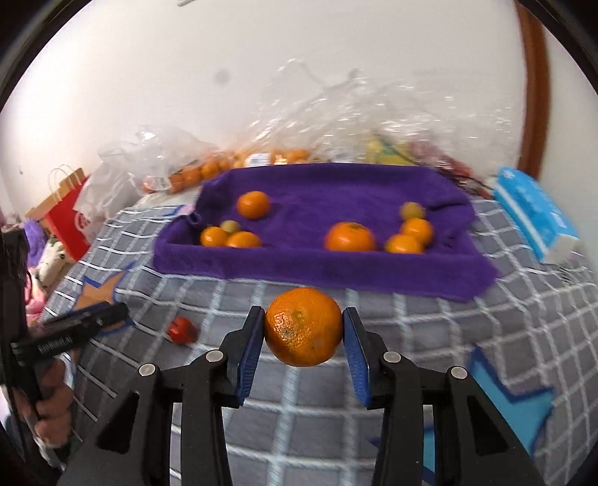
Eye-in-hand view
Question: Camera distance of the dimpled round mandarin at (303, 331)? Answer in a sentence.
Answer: The dimpled round mandarin at (303, 331) sits 10.1 cm from the camera.

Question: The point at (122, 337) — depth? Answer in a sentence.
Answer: The distance between the camera and the point at (122, 337) comes out to 16.9 cm.

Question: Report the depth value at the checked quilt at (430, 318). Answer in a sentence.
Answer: The camera is separated from the checked quilt at (430, 318) by 16.7 cm.

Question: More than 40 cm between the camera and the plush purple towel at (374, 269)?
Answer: no

